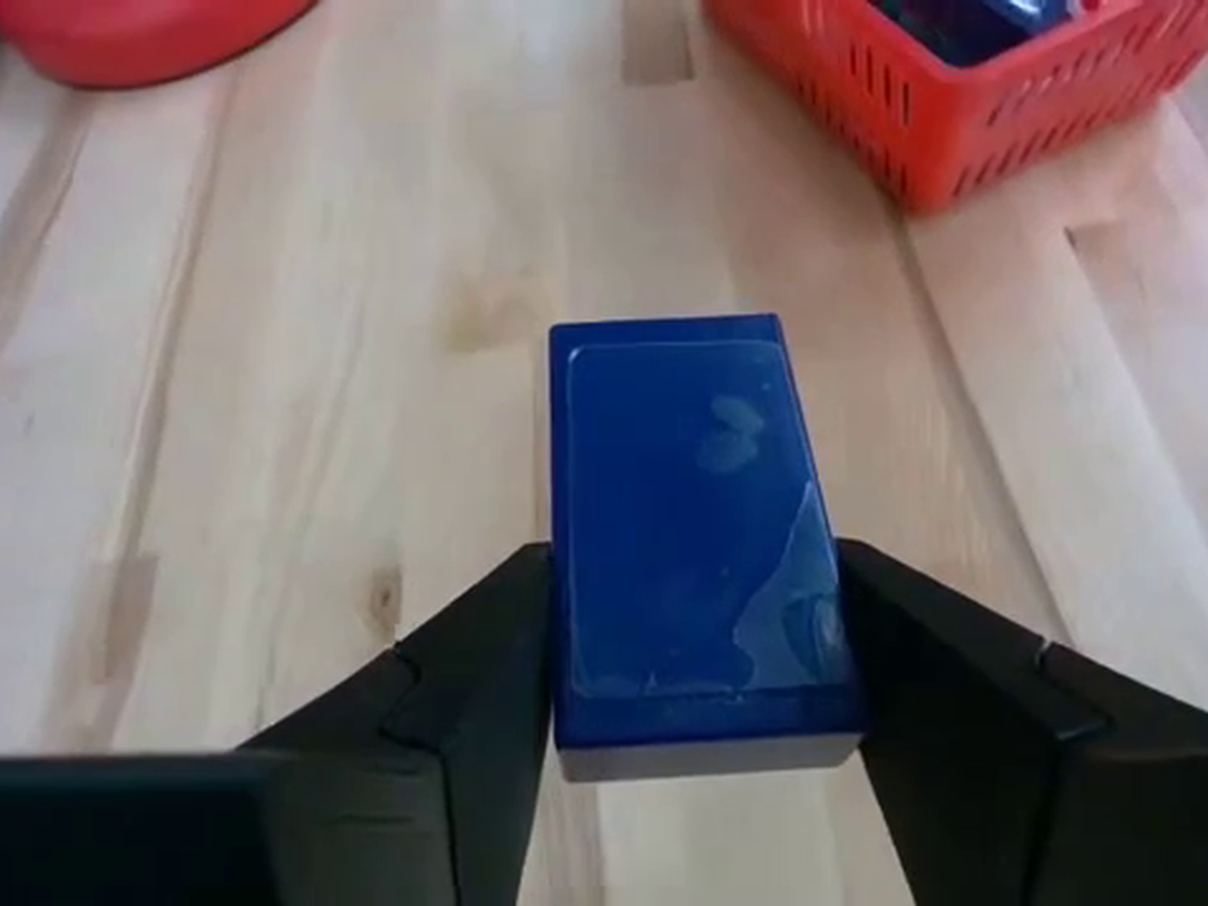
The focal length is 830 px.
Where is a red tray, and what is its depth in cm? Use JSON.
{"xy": [1015, 74], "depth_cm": 17.8}
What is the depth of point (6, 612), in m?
0.204
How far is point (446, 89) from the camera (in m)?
0.280
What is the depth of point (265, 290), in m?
0.246
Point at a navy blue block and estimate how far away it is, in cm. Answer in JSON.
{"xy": [695, 559], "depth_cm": 9.7}
